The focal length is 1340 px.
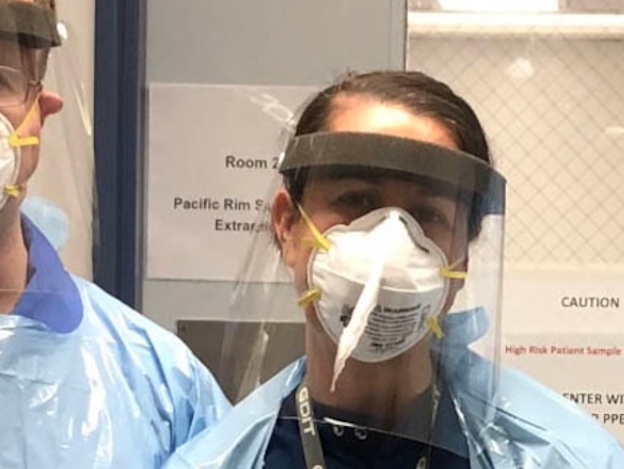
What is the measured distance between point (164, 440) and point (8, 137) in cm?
36

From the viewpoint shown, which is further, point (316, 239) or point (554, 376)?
point (554, 376)

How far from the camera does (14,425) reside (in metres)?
1.40

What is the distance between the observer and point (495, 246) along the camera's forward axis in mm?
1478

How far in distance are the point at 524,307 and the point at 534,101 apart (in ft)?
1.15

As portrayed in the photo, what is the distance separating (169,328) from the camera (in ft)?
7.29

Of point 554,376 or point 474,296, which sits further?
point 554,376

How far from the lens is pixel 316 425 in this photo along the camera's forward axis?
1.39 m

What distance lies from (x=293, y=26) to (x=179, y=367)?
0.86 metres

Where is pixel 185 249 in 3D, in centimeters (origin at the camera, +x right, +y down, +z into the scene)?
(-20, 2, 221)

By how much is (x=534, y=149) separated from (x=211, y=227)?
550mm

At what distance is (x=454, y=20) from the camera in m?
2.24

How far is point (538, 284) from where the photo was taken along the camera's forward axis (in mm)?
2161

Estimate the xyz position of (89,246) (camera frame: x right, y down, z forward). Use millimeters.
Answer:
(-285, 15, 1779)

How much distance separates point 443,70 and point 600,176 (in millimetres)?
319

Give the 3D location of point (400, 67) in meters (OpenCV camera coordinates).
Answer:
(0.14, -0.27, 2.19)

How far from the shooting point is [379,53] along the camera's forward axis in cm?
220

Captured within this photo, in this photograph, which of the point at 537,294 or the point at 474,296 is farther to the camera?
the point at 537,294

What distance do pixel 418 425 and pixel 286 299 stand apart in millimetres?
191

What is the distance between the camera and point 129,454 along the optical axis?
1422mm

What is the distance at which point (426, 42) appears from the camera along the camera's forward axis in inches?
87.6
